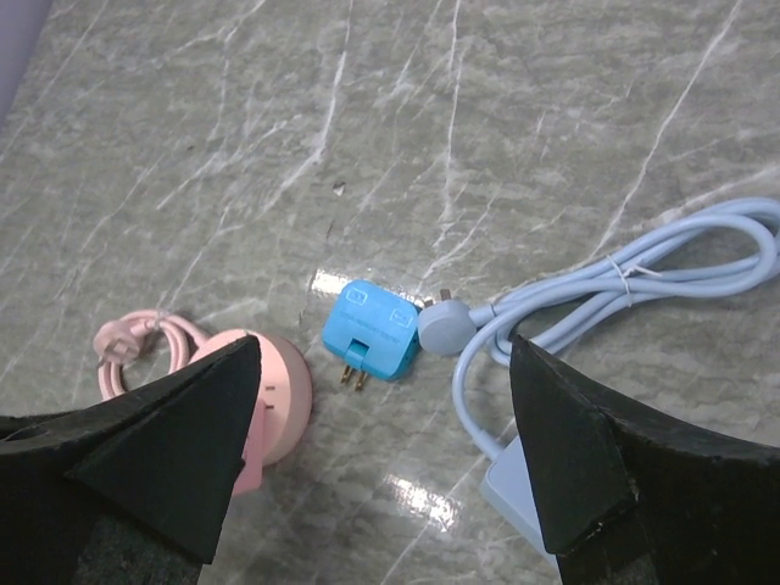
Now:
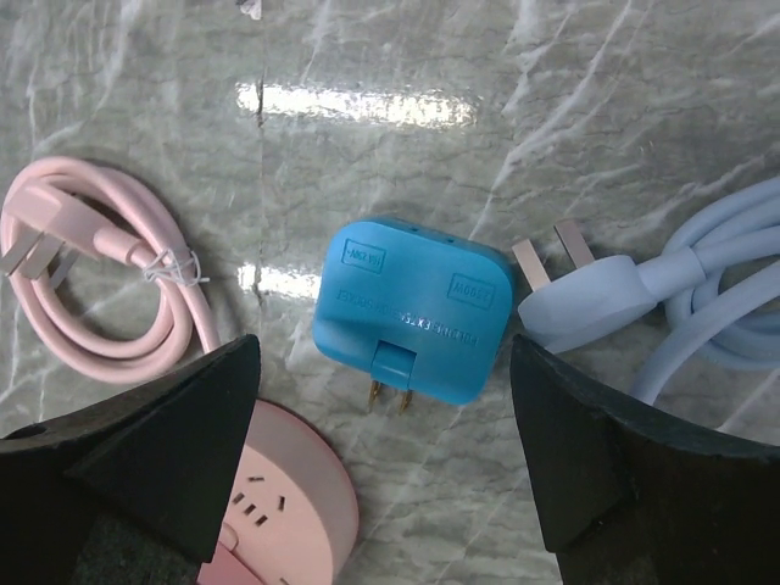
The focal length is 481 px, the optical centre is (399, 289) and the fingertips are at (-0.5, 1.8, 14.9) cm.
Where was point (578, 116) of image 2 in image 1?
[463, 252]
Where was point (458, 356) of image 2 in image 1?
[389, 349]
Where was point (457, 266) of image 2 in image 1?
[397, 305]
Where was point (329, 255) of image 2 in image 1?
[340, 295]
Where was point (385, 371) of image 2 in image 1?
[352, 356]
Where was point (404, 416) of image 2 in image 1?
[356, 395]
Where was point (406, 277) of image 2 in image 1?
[373, 308]
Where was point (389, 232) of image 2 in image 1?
[370, 286]
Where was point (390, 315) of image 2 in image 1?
[361, 326]
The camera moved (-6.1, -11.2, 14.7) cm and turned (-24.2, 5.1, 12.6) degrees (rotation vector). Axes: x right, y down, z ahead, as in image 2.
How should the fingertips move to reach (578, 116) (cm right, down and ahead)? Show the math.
Match in image 1: (463, 252)
Lens distortion: small
Without the rotation = (463, 252) rotated by (24.2, -5.1, -12.6) degrees = (390, 19)
Shift in x = 390 − 578 = -188 px
Pixels from centre = 390 − 399 = -9 px
Depth = (focal length × move right − pixels from centre × move ahead) / shift = (481 × (-6.1) − (-9) × 14.7) / (-188) = (-2934.1 − (-132.3)) / (-188) = -2801.8 / (-188) = 14.9 cm
Right of the camera = (x − centre x) × depth / focal length = (578 − 399) × 14.9 / 481 = 5.5 cm
Down from the camera = (y − centre y) × depth / focal length = (116 − 289) × 14.9 / 481 = -5.4 cm
Offset = (right, down, depth) − fingertips = (5.5, -5.4, 14.9) − (-0.5, 1.8, 14.9) = (6.0, -7.2, 0.0) cm
If I closed now, would that point be between the fingertips? no
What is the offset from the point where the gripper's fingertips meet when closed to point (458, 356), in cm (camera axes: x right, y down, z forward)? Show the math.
Match in image 1: (389, 349)
Lens distortion: small
Without the rotation = (389, 349) rotated by (24.2, -5.1, -12.6) degrees = (335, 148)
Shift in y = 148 − 356 = -208 px
Pixels from centre = 148 − 289 = -141 px
Depth = (focal length × move down − pixels from centre × move ahead) / shift = (481 × (-11.2) − (-141) × 14.7) / (-208) = (-5387.2 − (-2072.7)) / (-208) = -3314.5 / (-208) = 15.9 cm
Right of the camera = (x − centre x) × depth / focal length = (458 − 399) × 15.9 / 481 = 2.0 cm
Down from the camera = (y − centre y) × depth / focal length = (356 − 289) × 15.9 / 481 = 2.2 cm
Offset = (right, down, depth) − fingertips = (2.0, 2.2, 15.9) − (-0.5, 1.8, 14.9) = (2.5, 0.4, 1.0) cm
If I closed now, would that point be between the fingertips? maybe
